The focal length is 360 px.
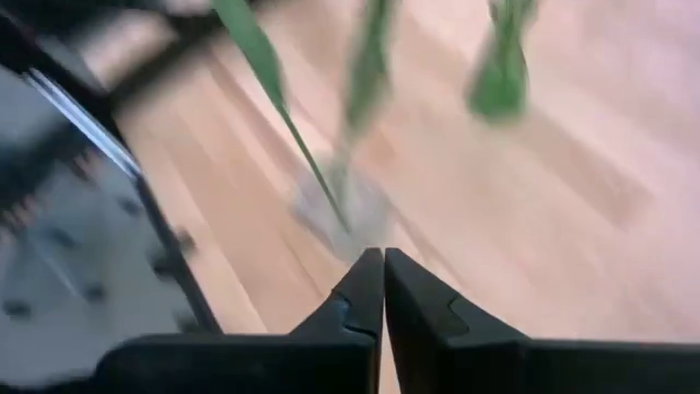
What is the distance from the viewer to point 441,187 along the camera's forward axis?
37.9cm

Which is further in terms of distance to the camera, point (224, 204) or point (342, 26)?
point (342, 26)

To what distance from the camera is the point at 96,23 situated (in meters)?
0.61

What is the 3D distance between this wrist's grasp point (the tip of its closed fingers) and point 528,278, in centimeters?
27.5

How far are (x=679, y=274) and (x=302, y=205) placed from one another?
36.2 centimetres

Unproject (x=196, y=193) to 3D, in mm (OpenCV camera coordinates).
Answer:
(-202, -7, 459)

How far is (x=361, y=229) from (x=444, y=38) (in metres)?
0.27

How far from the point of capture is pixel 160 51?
551 millimetres

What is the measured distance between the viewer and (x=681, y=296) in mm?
294

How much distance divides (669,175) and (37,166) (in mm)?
807

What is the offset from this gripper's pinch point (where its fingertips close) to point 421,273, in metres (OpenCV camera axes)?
(0.007, -0.001, -0.024)

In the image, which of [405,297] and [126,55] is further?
[126,55]

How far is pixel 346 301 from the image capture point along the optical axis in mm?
69

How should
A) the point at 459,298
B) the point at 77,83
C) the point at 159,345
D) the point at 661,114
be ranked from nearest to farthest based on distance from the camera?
the point at 159,345 → the point at 459,298 → the point at 661,114 → the point at 77,83

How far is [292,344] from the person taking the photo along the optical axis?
3.4 centimetres

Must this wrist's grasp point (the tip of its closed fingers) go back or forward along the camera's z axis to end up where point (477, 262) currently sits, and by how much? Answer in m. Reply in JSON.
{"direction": "forward", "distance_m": 0.235}

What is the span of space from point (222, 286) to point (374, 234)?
18.4 centimetres

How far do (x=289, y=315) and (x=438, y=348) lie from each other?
336 mm

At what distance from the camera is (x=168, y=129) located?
512mm

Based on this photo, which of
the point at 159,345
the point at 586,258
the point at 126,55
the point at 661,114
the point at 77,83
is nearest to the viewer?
the point at 159,345

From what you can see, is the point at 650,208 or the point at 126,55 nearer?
the point at 650,208

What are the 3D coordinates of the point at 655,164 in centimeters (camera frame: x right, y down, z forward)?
(29.3, -3.3, 33.5)

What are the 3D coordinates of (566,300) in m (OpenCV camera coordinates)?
(0.194, 0.091, 0.314)

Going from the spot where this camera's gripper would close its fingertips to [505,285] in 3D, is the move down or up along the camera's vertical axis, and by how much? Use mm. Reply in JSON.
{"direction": "down", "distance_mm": 63}

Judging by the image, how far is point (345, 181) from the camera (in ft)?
1.35

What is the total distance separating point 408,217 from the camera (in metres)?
0.38

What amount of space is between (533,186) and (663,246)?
0.384 ft
